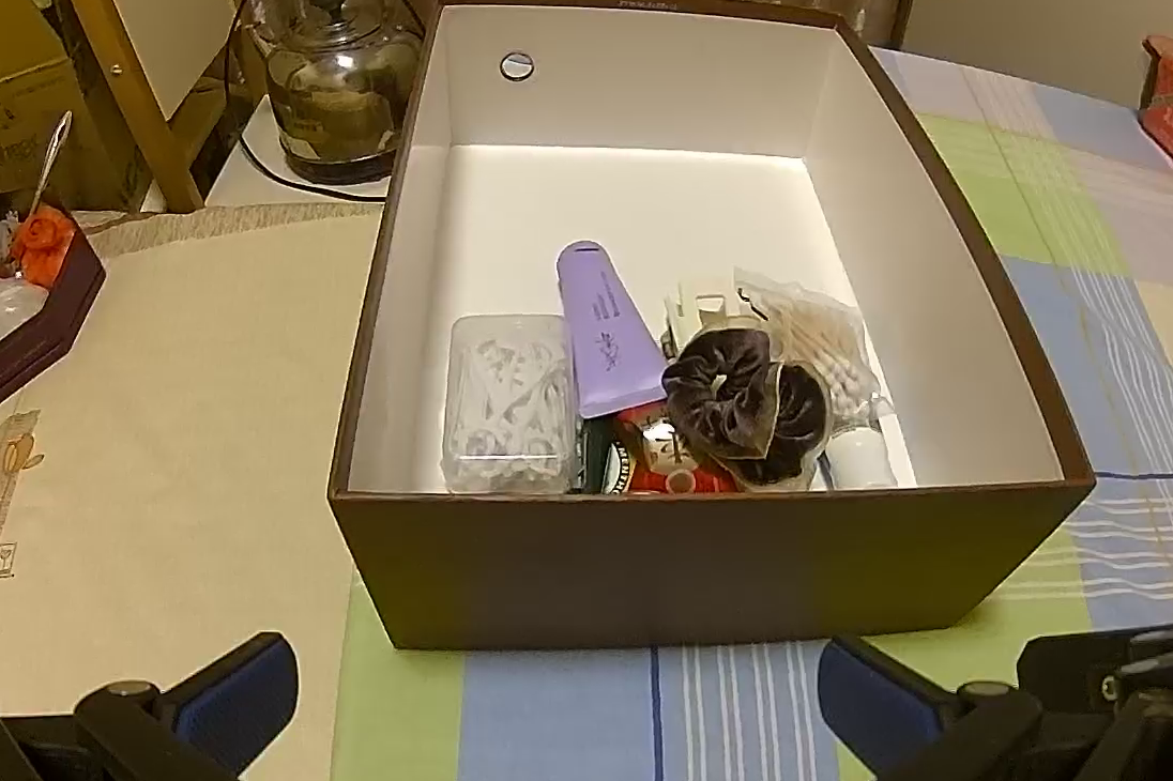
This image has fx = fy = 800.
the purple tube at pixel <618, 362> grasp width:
0.036 m
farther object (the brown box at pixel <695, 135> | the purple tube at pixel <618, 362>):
the brown box
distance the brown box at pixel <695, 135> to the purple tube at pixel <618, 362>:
0.218 m
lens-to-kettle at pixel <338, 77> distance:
0.909 m
